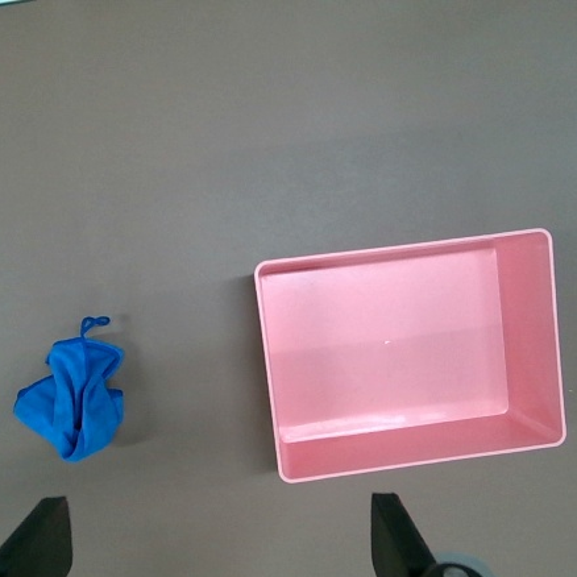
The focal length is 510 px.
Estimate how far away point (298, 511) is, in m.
0.656
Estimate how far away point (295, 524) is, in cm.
65.7
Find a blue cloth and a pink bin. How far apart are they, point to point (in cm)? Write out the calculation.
Blue cloth: at (69, 407), depth ≈ 57.1 cm
Pink bin: at (414, 355), depth ≈ 64.1 cm
Gap across the image ≈ 41.3 cm
Depth gap = 64.1 − 57.1 = 7.0 cm
Total distance = √(gap across the image² + depth gap²) = √(41.3² + 7.0²) = 41.9 cm
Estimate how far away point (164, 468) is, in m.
0.647
